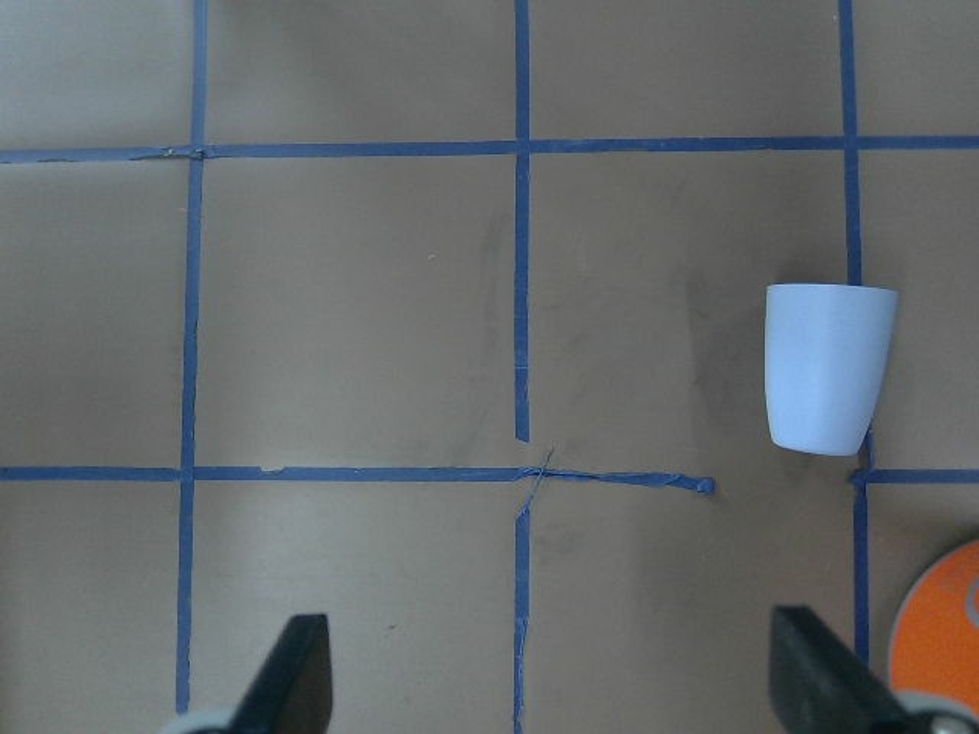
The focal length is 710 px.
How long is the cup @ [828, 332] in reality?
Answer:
4.2in
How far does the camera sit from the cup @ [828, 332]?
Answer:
17.3in
